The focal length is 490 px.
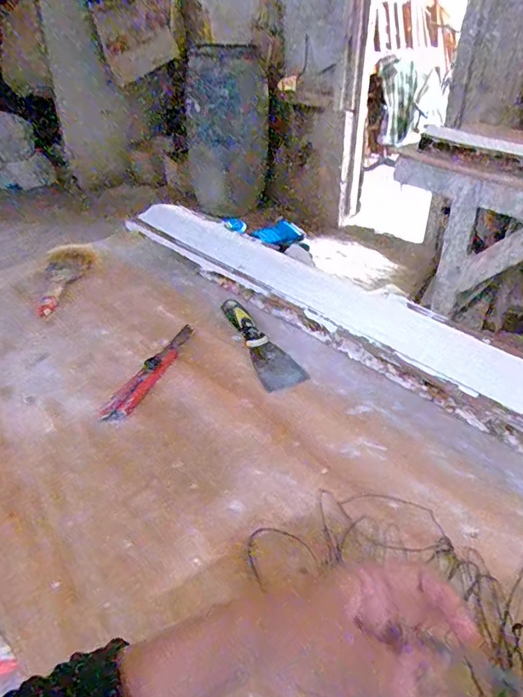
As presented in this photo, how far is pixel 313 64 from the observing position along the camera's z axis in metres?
2.489

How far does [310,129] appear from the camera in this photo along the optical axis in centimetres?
271.1

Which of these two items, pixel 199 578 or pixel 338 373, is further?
pixel 338 373

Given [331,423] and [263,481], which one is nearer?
[263,481]

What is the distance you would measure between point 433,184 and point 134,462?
1.233m

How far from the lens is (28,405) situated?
565 mm

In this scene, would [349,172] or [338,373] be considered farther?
[349,172]

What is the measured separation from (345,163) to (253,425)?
7.882 ft

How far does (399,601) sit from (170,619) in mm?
177

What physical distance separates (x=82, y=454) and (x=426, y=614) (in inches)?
13.88

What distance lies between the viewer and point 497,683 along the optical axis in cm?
34.1

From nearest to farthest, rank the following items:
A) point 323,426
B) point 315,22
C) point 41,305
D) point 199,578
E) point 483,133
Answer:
point 199,578 → point 323,426 → point 41,305 → point 483,133 → point 315,22

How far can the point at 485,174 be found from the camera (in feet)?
4.185

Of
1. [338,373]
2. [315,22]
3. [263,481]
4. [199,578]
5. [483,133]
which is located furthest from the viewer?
[315,22]

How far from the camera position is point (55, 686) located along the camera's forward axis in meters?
0.309

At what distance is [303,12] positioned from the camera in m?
2.376

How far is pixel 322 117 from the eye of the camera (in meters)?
2.633

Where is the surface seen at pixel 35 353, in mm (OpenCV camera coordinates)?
(-293, 7, 636)

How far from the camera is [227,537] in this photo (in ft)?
1.435

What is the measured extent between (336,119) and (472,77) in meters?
0.718

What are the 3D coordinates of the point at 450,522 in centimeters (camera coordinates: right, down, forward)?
(17.3, 16.0, 44.7)

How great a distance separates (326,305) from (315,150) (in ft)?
7.599

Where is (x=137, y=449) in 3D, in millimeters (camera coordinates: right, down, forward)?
(-130, 106, 516)
